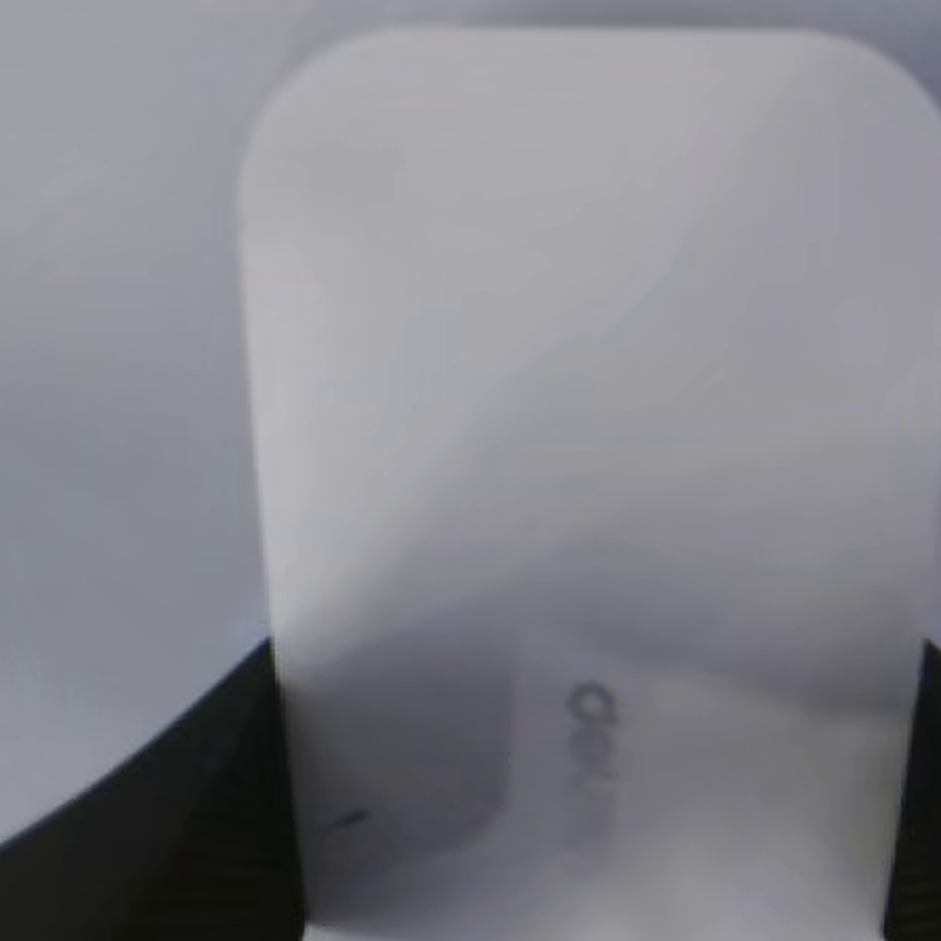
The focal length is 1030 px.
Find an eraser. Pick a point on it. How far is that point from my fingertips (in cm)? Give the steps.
Where the fingertips would meet: pixel (589, 681), depth ≈ 12.1 cm
Eraser: pixel (595, 421), depth ≈ 8.9 cm
Ahead = object depth - fingertip depth = 8.9 - 12.1 = -3.2 cm
Right of the fingertips ≈ 0.1 cm
Down from the fingertips ≈ -2.9 cm
Straight-line distance = sqrt(ahead^2 + right^2 + down^2) = sqrt((-3.2)^2 + 0.1^2 + (-2.9)^2) = 4.3 cm
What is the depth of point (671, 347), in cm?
8.7
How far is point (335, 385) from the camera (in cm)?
8.8
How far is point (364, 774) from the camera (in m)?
0.10
